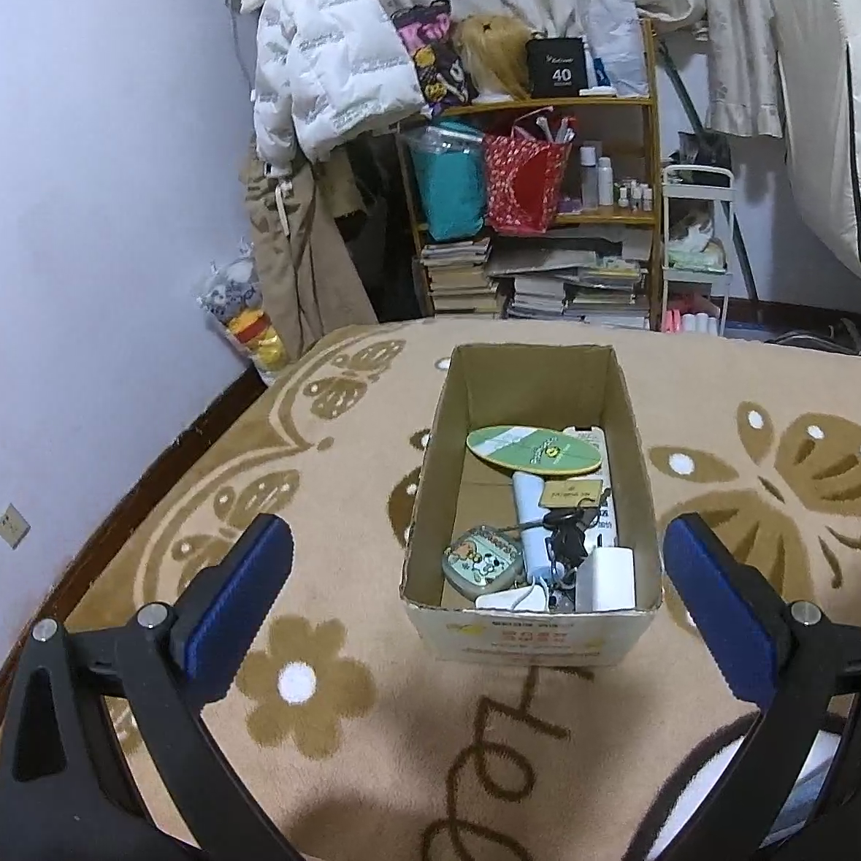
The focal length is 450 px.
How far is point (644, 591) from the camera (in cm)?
23.5
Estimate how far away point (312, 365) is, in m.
0.657
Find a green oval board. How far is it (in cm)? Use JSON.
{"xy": [534, 450], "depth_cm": 39.3}
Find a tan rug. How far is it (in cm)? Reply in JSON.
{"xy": [189, 504], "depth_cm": 42.9}
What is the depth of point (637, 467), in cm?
28.6
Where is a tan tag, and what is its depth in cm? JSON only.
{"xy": [571, 493], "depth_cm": 34.2}
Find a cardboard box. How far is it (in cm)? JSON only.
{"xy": [534, 623], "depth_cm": 21.0}
